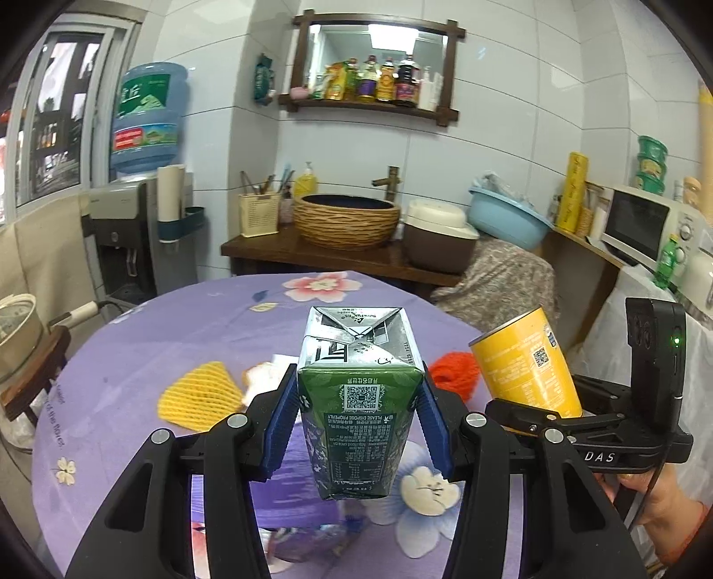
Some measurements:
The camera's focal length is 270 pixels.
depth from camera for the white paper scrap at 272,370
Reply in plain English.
The white paper scrap at 272,370 lies at roughly 30.1 cm from the camera.
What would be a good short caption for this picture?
Gripper holding a carton over a floral table
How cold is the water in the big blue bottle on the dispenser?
I can't tell from a photo.
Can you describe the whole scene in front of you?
A table with a purple floral cover stands in a white-tiled room, and a green and white carton is between my gripper's jaws above it. Behind it are a wooden counter with a woven basin, a mirror with bottles on its shelf, and a water dispenser by the window. On the right, a hand is near another black device, beside a yellow can.
